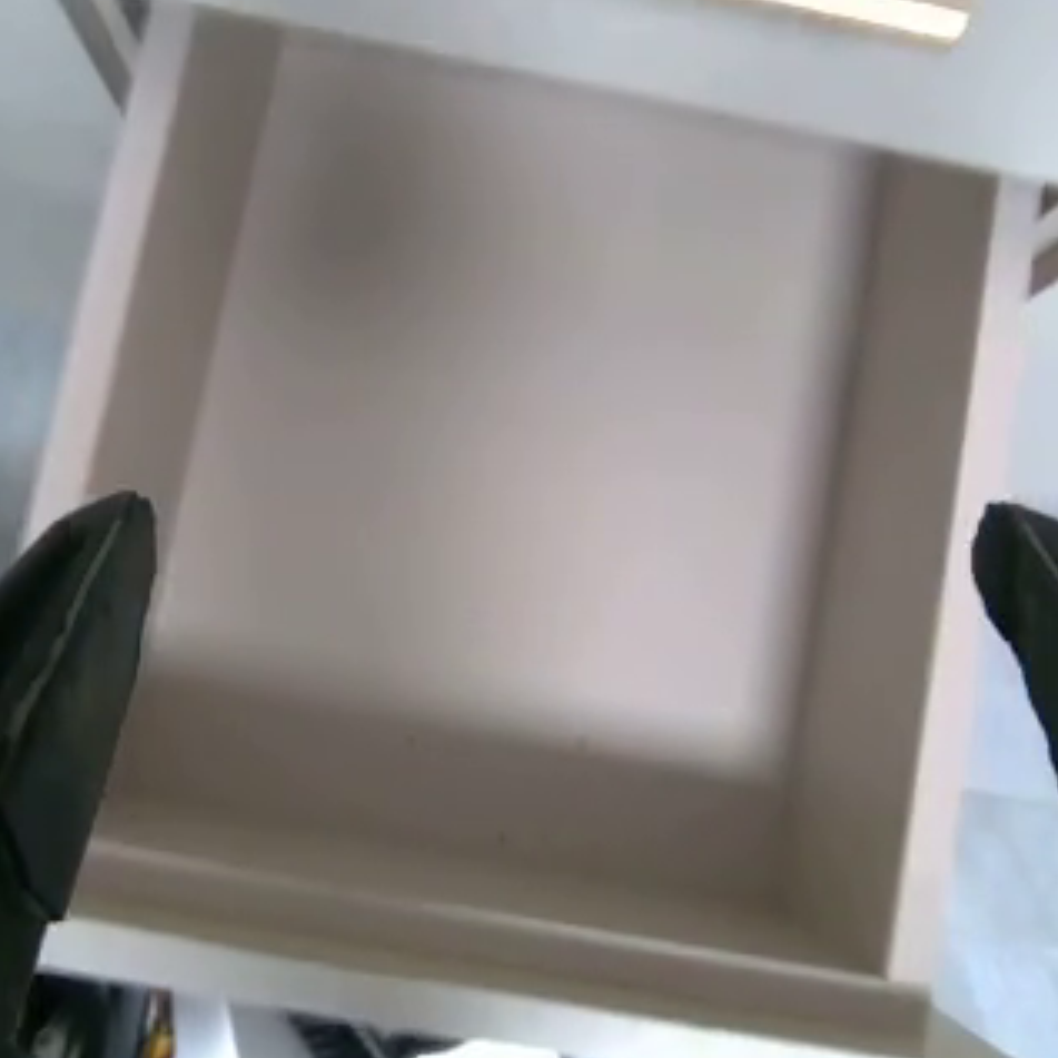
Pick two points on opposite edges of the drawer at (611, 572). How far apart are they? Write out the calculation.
Actual span ≈ 35.4 cm
Endpoints: (42, 473), (972, 635)
Span in the image = sqrt((972 - 42)^2 + (635 - 473)^2) = 944 px
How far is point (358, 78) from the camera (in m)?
0.540
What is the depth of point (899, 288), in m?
0.513
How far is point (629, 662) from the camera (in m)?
0.542
